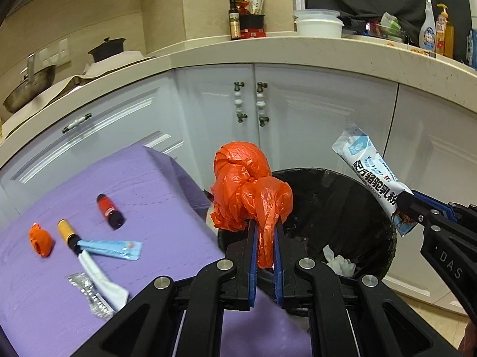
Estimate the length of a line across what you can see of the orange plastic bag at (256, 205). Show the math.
Physical span ≈ 5.1 cm
Edges: (214, 201), (291, 209)
Span in the image = sqrt((291 - 214)^2 + (209 - 201)^2) = 77 px
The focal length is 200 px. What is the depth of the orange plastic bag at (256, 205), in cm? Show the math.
Depth = focal length * physical span / span in the image = 200 * 5.1 / 77 = 13.2 cm
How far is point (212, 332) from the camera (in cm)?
4.4
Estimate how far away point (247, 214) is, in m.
0.122
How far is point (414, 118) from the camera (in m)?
0.298
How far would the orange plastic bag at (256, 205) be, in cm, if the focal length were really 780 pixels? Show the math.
Depth = focal length * physical span / span in the image = 780 * 5.1 / 77 = 51.7 cm
